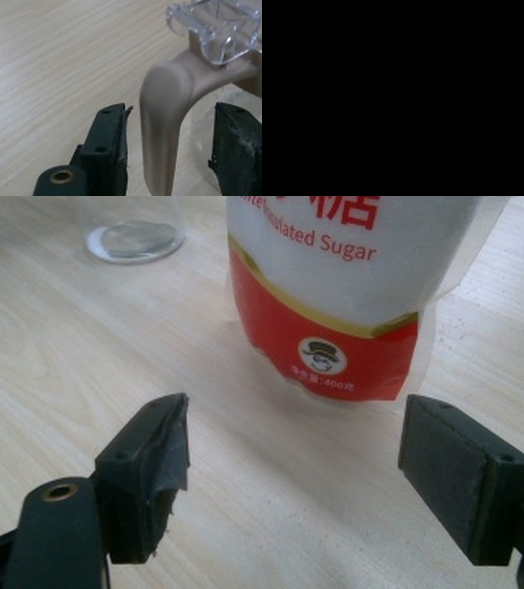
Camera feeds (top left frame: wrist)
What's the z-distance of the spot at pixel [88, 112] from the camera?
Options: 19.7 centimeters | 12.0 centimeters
19.7 centimeters
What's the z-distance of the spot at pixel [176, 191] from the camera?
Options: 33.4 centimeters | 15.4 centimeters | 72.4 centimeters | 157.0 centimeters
15.4 centimeters
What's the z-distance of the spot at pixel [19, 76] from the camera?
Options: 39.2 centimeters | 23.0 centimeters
23.0 centimeters
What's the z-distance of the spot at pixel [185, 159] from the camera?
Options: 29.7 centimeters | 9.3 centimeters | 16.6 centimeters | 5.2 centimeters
16.6 centimeters
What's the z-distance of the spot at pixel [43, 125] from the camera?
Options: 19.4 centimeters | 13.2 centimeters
19.4 centimeters
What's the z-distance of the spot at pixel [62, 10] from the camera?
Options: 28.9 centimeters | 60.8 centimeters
28.9 centimeters
